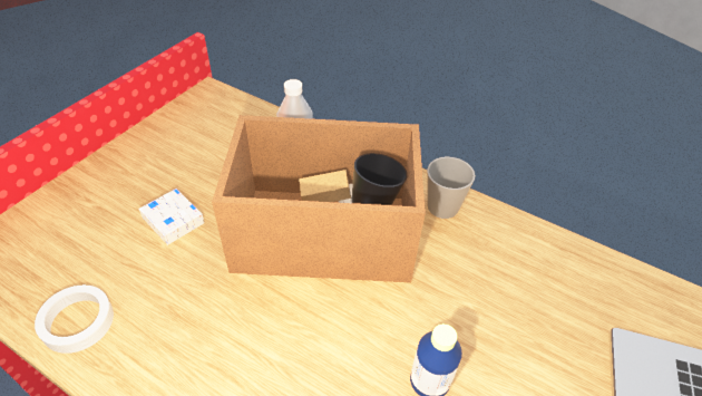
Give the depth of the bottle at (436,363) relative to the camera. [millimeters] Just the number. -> 648
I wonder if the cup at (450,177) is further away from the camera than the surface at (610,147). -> No.
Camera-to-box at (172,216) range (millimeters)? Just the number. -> 897
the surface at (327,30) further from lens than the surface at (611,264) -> Yes.
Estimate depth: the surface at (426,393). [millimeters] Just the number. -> 702
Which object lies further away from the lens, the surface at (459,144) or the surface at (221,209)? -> surface at (459,144)
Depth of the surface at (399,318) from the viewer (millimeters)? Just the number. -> 802
